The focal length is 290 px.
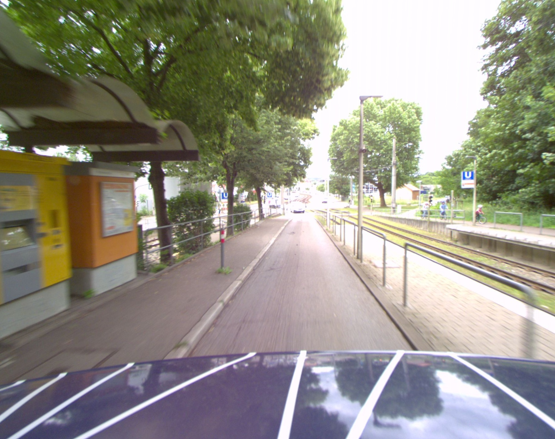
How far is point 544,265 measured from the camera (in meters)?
10.8

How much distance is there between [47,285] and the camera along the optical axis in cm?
380

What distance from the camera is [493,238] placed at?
1293 centimetres

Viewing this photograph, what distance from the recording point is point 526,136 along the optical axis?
1592cm

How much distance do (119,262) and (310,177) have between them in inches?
846

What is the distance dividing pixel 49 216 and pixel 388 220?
1344 inches

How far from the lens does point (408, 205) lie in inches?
2397

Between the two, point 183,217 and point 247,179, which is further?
point 247,179

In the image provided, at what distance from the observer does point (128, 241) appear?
537cm

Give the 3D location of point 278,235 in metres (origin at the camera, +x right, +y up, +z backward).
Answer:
(0.14, -0.77, -14.25)

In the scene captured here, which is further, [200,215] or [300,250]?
[300,250]

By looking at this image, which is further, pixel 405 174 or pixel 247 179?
pixel 405 174

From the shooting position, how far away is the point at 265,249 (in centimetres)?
1033

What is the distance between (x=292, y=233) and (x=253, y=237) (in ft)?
9.07

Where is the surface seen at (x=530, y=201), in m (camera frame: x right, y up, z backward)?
(16.36, 1.12, -17.01)

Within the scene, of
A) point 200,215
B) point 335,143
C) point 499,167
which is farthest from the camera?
point 335,143

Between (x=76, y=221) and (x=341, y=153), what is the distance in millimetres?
54782

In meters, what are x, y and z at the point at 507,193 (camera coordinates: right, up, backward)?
(18.51, 2.07, -21.32)

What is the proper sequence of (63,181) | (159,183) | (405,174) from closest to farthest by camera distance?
(63,181), (159,183), (405,174)

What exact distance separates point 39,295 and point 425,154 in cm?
6103

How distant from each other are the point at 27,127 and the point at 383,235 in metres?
23.2

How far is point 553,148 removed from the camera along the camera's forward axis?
15235 mm

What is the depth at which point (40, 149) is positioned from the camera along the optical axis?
3.92m
